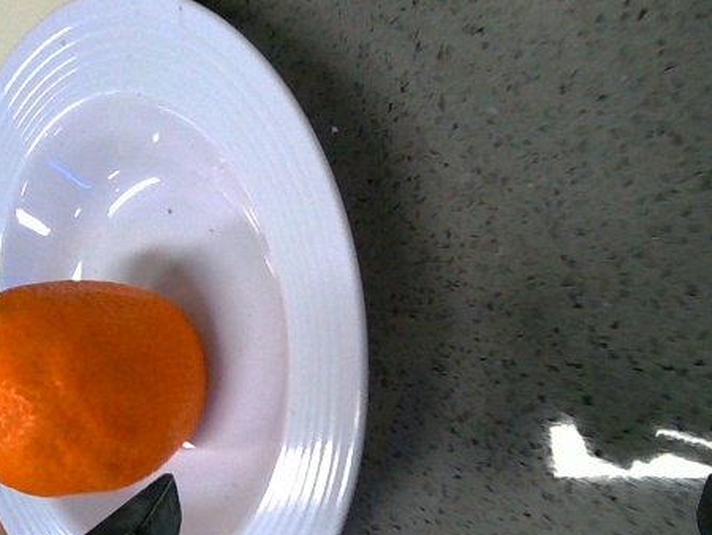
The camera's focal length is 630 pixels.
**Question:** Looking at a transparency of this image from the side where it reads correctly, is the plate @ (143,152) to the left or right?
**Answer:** Left.

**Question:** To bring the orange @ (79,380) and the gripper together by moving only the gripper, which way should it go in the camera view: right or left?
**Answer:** Left.

